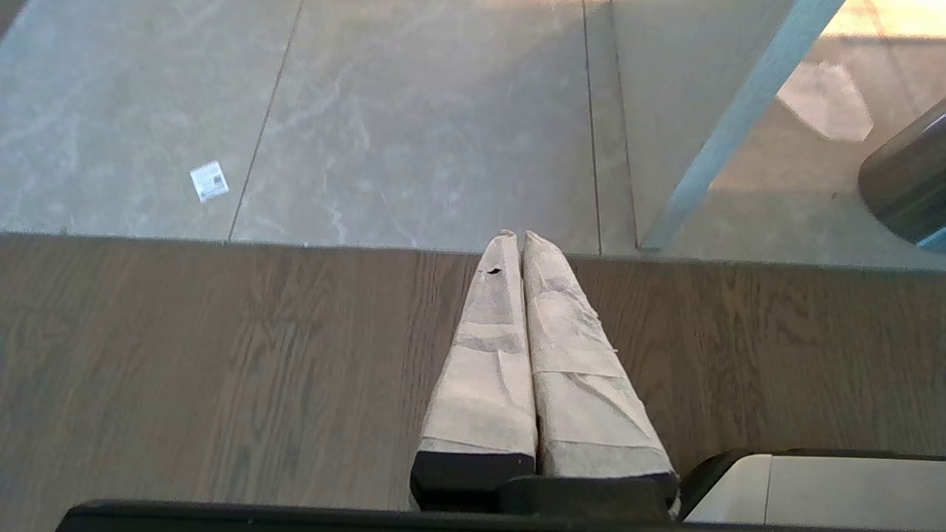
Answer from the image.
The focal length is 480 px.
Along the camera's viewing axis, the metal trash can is 769 millimetres out.
